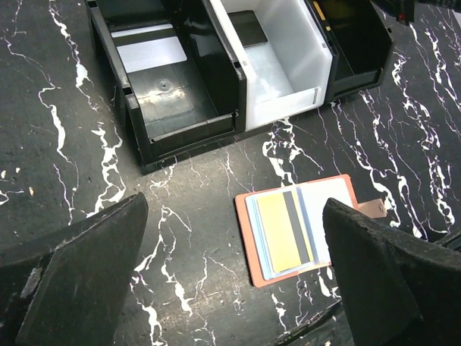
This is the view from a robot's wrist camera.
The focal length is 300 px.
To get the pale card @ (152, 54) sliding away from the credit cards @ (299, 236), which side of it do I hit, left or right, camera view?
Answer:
right
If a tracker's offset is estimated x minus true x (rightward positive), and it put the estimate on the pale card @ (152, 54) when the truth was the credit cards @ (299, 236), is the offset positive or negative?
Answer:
negative
